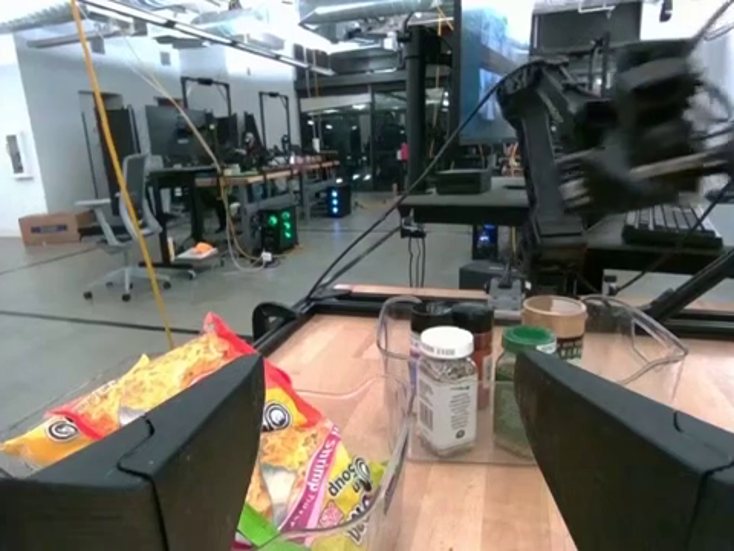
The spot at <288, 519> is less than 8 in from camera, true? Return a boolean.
false
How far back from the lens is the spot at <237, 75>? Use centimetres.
I'd estimate 552.0 cm.
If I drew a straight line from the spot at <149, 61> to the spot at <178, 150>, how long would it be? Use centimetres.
Around 196.7 cm.
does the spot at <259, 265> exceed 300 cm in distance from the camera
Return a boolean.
true
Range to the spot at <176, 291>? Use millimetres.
It's about 3571 mm away.
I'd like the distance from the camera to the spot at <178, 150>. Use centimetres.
It's 412.1 cm away.
